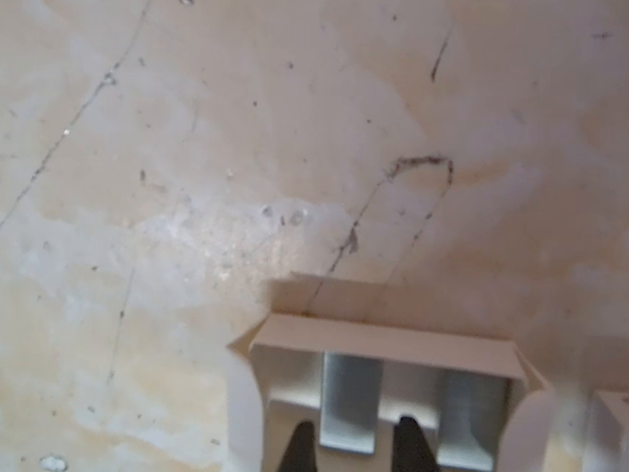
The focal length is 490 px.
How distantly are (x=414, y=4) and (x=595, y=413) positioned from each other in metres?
0.088

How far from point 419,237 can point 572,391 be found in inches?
1.82

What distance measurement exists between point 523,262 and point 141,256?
0.083 metres

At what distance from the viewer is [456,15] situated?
0.083 m

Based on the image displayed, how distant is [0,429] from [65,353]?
1.34 inches

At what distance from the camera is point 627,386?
103 millimetres

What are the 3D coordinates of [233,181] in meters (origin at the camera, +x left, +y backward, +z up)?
(0.017, -0.104, 0.011)

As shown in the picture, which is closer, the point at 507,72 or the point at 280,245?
the point at 507,72

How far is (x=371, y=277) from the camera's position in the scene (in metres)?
0.106

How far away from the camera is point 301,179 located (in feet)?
0.331

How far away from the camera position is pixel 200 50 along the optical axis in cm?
9.5

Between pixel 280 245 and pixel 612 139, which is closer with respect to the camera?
pixel 612 139

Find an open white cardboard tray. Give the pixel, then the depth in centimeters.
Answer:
(387, 335), 10.6 centimeters

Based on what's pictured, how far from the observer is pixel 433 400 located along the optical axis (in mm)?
105

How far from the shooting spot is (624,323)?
0.098 m

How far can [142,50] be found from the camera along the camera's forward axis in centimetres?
9.8

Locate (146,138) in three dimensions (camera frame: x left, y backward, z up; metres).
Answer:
(0.035, -0.105, 0.020)
